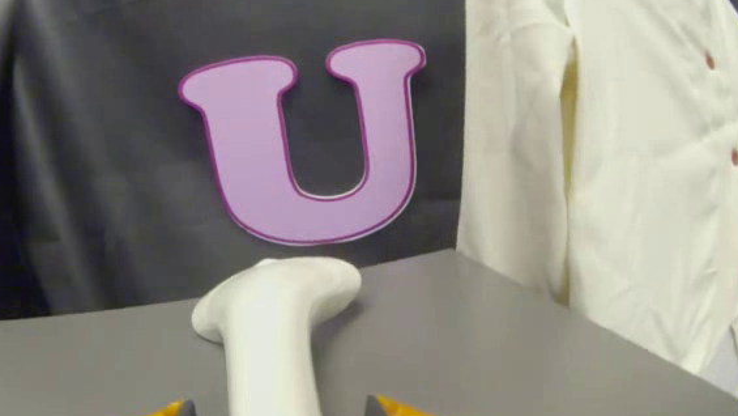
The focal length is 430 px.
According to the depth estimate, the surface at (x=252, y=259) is 22.5in from the camera.
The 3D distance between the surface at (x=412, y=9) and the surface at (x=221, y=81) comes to 11.0in.
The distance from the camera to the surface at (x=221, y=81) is 19.5in.
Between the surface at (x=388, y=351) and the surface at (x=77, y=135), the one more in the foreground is the surface at (x=388, y=351).
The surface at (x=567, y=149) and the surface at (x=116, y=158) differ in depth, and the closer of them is the surface at (x=567, y=149).
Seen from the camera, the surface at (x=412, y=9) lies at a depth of 20.7in.
